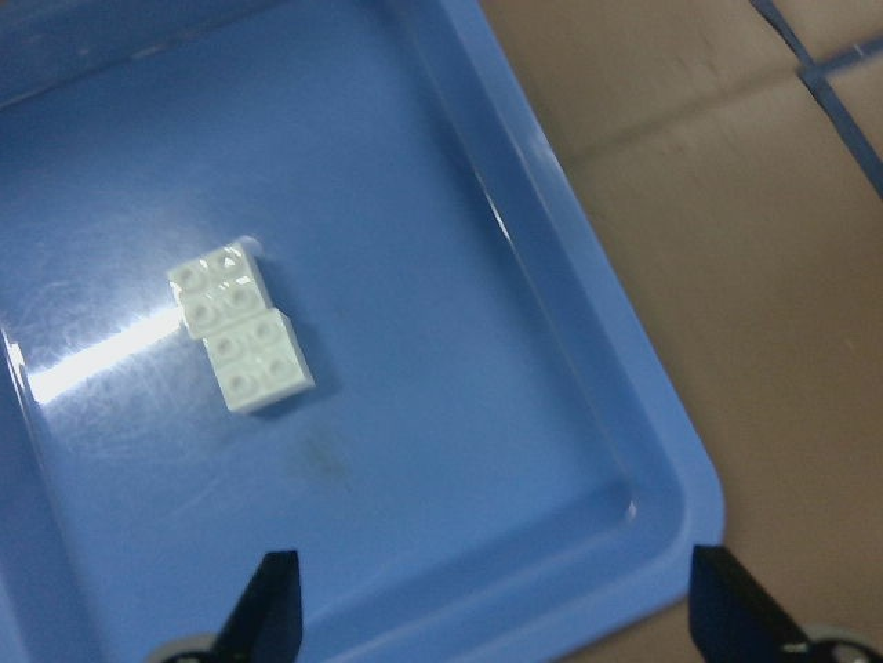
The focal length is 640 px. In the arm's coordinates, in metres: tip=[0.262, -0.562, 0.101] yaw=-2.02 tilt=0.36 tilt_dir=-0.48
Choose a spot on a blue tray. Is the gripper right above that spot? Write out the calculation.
Blue tray: at (491, 489)
Going straight down, the gripper lands at: (473, 537)
Offset right in the image ≈ 0.008 m
Offset up in the image ≈ 0.018 m
Image right, in the arm's axes = (cos(yaw), sin(yaw)) = (cos(-2.02), sin(-2.02)) = (-0.434, -0.901)
Image up, in the arm's axes = (-sin(yaw), cos(yaw)) = (0.901, -0.434)
Move = offset right × image right + offset up × image up = 0.008 × (-0.434, -0.901) + 0.018 × (0.901, -0.434) = (0.013, -0.015) m
New position = tip + move = (0.262, -0.562) + (0.013, -0.015) = (0.275, -0.577) m
Length of the move = √(0.013² + (-0.015)²) = 0.01985 m
Lined up (within 0.02 m)? 0.01985 < 0.02, so yes
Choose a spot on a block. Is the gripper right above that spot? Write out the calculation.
Block: at (255, 355)
Going straight down, the gripper lands at: (473, 537)
Offset right in the image ≈ -0.084 m
Offset up in the image ≈ 0.071 m
Image right, in the arm's axes = (cos(yaw), sin(yaw)) = (cos(-2.02), sin(-2.02)) = (-0.434, -0.901)
Image up, in the arm's axes = (-sin(yaw), cos(yaw)) = (0.901, -0.434)
Move = offset right × image right + offset up × image up = -0.084 × (-0.434, -0.901) + 0.071 × (0.901, -0.434) = (0.100, 0.045) m
New position = tip + move = (0.262, -0.562) + (0.100, 0.045) = (0.362, -0.517) m
Length of the move = √(0.100² + 0.045²) = 0.110 m
Lined up (within 0.02 m)? 0.110 ≥ 0.02, so no
